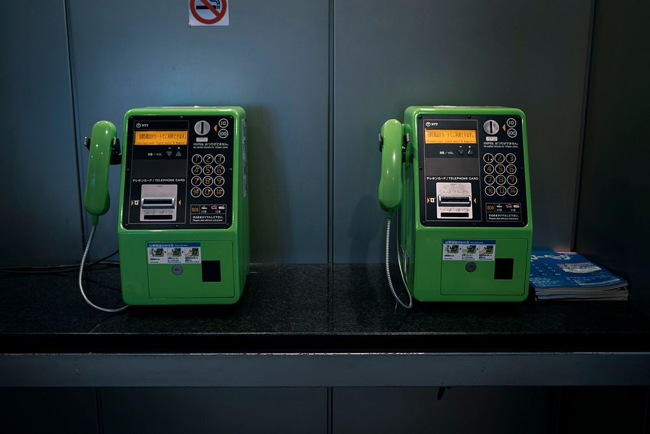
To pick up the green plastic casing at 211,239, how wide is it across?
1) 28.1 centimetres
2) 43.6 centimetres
1
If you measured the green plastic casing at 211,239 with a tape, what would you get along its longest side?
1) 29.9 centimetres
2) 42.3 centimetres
2
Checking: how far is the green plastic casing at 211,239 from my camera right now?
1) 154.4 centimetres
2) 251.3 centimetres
1
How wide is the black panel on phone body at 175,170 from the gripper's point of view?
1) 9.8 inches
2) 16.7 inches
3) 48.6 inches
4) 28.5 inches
1
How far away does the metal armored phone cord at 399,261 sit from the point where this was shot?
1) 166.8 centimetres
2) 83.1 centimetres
1
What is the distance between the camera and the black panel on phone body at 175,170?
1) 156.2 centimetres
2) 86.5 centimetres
1
